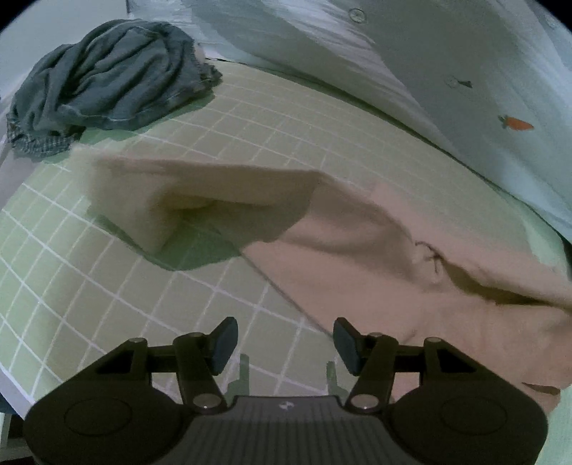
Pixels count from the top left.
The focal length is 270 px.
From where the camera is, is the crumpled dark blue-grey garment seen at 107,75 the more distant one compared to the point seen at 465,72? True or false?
False
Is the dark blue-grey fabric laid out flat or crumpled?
Crumpled in a heap
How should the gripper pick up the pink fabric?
It should pinch a raised fold gently and lift slowly to avoid pulling or tearing the fabric.
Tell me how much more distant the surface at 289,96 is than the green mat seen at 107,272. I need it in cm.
19.3
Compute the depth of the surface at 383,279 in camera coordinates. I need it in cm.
24.0
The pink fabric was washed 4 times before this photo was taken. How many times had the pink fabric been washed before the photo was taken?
The pink fabric had been washed 4 times.
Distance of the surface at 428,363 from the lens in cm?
7.4
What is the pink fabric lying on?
A green surface with white lines
